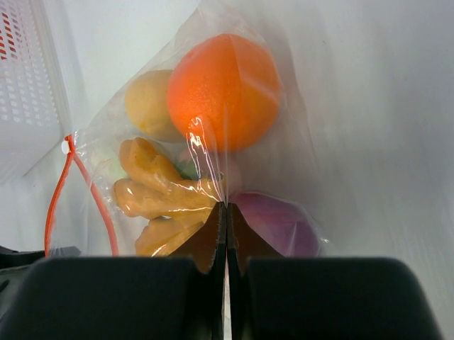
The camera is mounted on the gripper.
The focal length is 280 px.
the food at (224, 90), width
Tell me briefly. I'd put it at 67 mm.
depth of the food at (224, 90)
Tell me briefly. About 149 mm.
